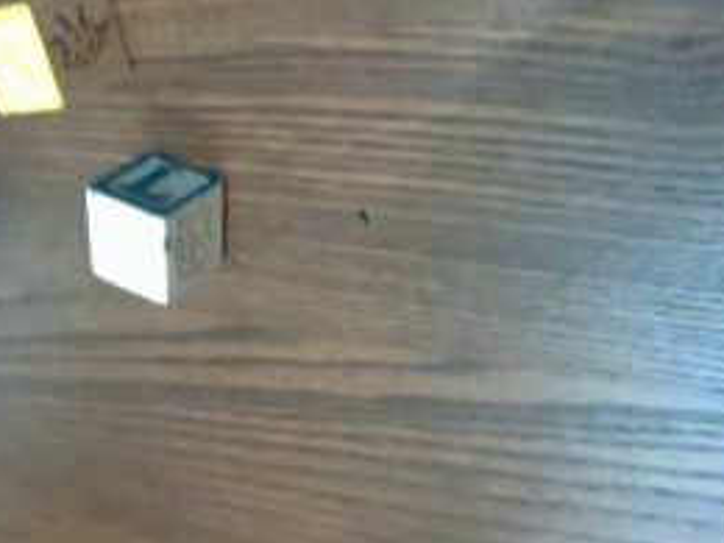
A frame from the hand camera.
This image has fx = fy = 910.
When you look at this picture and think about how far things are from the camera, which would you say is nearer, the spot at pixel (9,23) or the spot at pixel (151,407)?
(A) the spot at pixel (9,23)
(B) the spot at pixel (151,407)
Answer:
(A)
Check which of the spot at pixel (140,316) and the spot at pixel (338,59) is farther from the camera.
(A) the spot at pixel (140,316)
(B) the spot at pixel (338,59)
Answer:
(A)
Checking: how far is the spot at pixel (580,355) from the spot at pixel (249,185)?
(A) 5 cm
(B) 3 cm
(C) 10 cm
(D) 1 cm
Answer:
(C)
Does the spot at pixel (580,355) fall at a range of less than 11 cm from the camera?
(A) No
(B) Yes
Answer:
(A)
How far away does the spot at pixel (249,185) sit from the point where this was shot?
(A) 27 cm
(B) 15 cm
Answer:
(A)
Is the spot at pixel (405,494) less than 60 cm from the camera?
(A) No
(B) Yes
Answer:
(B)
